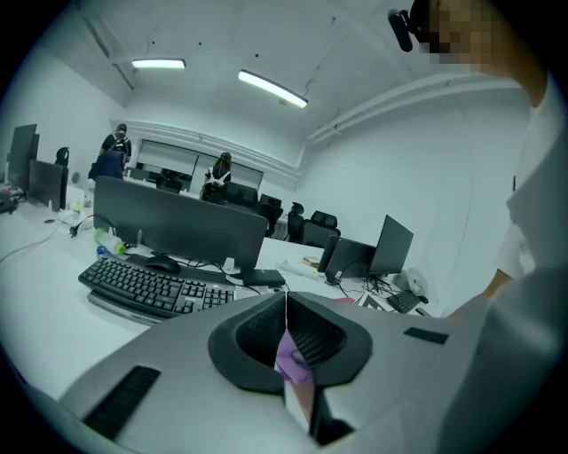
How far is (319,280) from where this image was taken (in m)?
0.696

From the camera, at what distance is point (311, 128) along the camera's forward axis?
2891 mm

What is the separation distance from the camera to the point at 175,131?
6.883ft

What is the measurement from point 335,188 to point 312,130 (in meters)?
1.885

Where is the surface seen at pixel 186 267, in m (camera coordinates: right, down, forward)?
(-0.345, 0.144, 0.400)

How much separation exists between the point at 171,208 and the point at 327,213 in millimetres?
2347

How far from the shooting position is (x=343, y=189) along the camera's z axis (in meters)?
2.148

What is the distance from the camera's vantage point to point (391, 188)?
137.1 centimetres

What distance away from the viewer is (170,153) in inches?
101.80

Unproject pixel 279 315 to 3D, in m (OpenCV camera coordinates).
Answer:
(-0.004, 0.069, 0.092)

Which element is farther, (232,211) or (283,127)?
(283,127)

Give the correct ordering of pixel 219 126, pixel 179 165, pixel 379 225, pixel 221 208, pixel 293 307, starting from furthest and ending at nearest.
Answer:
pixel 179 165 → pixel 219 126 → pixel 379 225 → pixel 221 208 → pixel 293 307

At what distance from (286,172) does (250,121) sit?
1.585m

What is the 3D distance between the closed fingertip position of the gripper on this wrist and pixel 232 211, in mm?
440

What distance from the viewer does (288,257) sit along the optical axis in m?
0.907

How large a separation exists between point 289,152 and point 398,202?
8.895 ft

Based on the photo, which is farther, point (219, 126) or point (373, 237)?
point (219, 126)

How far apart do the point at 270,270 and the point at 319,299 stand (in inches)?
21.51

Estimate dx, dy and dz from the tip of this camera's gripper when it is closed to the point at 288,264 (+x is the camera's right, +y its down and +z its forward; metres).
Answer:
(0.014, 0.156, 0.608)

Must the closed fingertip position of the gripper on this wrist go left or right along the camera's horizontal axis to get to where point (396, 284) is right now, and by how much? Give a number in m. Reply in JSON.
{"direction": "right", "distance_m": 0.960}

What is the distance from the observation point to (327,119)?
2.428 m

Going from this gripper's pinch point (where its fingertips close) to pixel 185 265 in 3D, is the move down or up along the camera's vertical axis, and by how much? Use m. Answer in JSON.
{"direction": "down", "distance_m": 0.093}

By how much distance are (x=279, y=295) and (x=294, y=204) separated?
212.5 cm

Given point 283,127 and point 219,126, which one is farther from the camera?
point 283,127

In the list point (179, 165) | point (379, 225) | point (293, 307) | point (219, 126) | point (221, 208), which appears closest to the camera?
point (293, 307)

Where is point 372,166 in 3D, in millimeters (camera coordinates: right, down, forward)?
(1288, -894, 1676)

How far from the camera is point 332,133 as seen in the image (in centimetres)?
231.2
